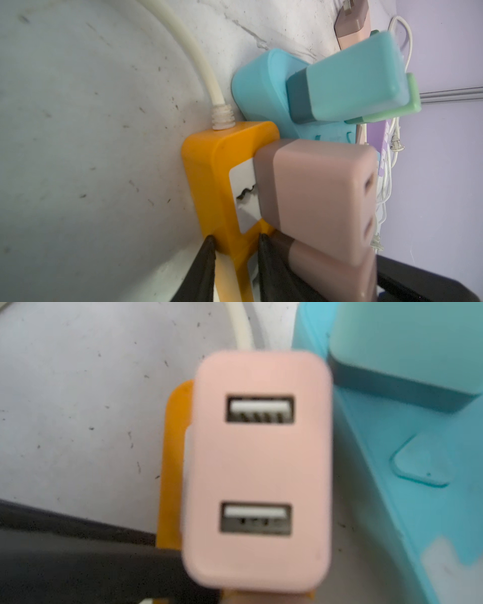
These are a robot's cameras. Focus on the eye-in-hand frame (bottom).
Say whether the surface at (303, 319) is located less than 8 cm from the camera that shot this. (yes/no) No
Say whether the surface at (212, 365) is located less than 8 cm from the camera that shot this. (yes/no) Yes
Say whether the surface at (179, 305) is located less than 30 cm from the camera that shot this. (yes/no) Yes
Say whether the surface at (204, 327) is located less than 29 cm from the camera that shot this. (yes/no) Yes
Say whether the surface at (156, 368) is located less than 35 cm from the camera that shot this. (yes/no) Yes
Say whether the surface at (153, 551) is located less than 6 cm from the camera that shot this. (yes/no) No
